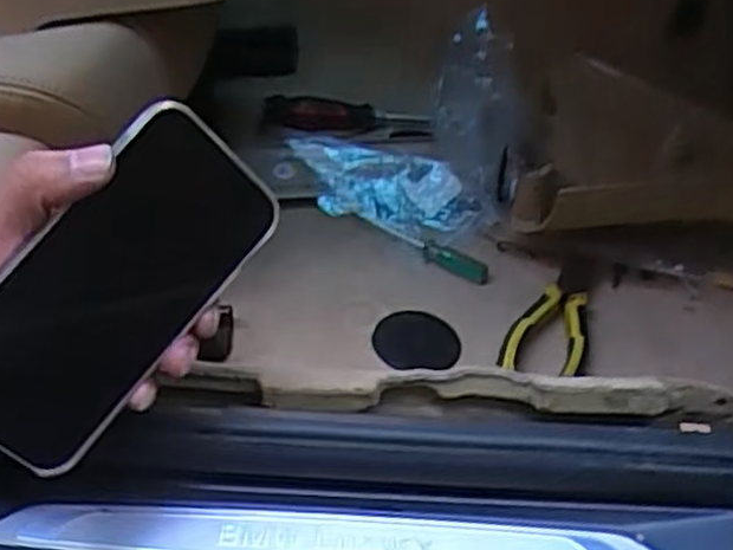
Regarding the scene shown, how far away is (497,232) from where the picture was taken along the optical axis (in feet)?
2.346

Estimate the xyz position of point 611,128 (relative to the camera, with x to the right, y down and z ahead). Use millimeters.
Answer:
(231, -138, 813)

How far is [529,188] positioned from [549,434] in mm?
295

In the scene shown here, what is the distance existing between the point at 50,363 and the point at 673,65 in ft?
2.079

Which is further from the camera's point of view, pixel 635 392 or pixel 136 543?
pixel 635 392

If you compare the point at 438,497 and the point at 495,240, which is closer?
the point at 438,497

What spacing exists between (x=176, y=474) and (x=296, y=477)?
2.35 inches

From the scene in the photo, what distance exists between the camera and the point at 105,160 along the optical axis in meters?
0.336

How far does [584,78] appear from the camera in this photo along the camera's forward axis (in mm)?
823

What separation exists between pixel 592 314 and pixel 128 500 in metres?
0.385

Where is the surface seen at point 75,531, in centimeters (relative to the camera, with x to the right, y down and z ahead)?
(-14.1, 12.4, 41.0)

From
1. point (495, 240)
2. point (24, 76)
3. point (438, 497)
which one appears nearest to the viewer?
point (438, 497)

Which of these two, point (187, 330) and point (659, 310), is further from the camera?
point (659, 310)

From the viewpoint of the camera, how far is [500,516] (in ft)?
1.370

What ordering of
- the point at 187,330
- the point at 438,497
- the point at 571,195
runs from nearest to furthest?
the point at 187,330
the point at 438,497
the point at 571,195

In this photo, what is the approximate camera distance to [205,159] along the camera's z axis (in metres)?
0.378

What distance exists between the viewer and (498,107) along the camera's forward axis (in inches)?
29.85

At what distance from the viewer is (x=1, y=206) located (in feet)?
1.090

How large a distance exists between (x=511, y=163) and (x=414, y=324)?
0.581 ft

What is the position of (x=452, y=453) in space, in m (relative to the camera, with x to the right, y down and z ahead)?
(0.042, 0.087, 0.414)

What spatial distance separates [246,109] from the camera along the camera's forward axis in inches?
35.22

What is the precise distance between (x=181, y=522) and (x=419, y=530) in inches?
4.58

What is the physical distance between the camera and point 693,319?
0.673 meters
